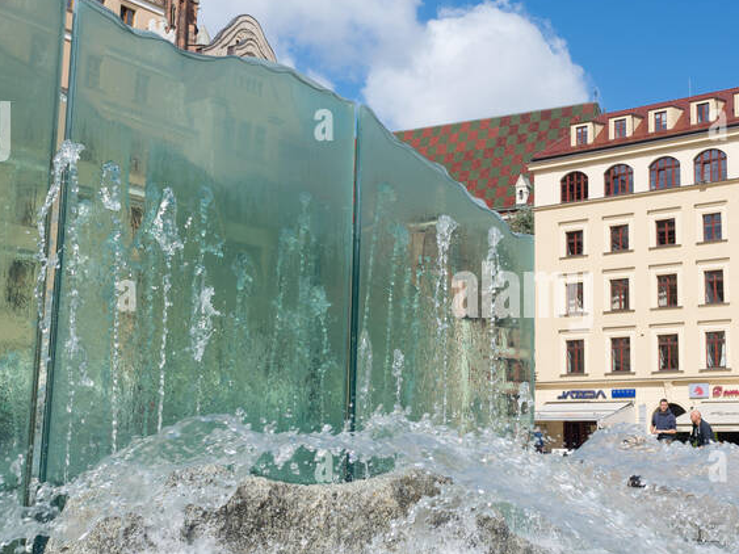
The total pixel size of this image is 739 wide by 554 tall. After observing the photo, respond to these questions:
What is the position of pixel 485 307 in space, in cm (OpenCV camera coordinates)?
(144, 38, 1118)

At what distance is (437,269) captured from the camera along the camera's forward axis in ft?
32.9

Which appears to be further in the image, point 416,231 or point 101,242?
point 416,231

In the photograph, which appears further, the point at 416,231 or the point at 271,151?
the point at 416,231

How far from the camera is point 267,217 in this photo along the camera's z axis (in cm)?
765

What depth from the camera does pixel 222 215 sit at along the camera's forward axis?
7271mm

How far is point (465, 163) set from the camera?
5369 centimetres

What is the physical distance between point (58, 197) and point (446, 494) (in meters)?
3.50

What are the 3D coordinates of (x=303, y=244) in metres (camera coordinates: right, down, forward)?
(-0.52, -0.26, 7.96)

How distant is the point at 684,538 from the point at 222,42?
1677 inches

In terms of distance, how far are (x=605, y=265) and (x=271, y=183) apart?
36.6 metres

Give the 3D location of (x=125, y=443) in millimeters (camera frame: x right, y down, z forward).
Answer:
(-1562, 1102, 6236)

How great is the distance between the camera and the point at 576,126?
45.6 meters

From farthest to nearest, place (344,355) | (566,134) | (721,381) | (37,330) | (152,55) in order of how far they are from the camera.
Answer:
(566,134), (721,381), (344,355), (152,55), (37,330)

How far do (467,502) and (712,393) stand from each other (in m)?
33.4

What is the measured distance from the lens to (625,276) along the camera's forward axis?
137 ft

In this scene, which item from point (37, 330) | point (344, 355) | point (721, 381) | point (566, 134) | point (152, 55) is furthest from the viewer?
point (566, 134)

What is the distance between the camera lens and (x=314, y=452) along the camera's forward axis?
7.74 meters

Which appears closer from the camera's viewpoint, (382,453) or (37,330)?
(37,330)

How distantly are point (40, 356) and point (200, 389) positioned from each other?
1281mm

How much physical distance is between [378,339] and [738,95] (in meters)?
36.8

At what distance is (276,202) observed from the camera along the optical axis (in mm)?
7740

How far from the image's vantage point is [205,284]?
7009mm
